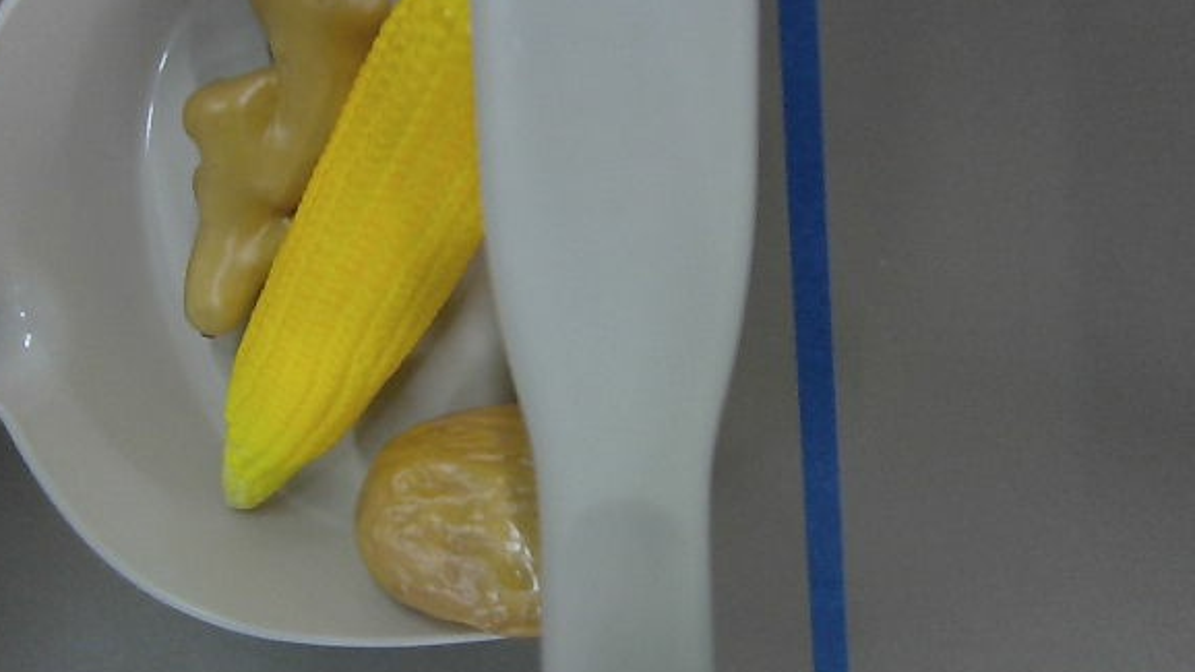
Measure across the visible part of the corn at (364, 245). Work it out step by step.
Actual size ≈ 4.8 cm
Edges: (296, 214), (456, 287)
Size in pixels = √((456 - 296)² + (287 - 214)²) = 176 px
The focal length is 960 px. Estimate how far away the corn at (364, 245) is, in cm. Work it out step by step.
Depth = focal length · actual size / size in pixels = 960 · 4.8 / 176 = 26.2 cm
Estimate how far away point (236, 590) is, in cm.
29.2
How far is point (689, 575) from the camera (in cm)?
11.7
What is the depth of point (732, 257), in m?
0.113
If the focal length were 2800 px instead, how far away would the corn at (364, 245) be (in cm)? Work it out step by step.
Depth = focal length · actual size / size in pixels = 2800 · 4.8 / 176 = 76.4 cm
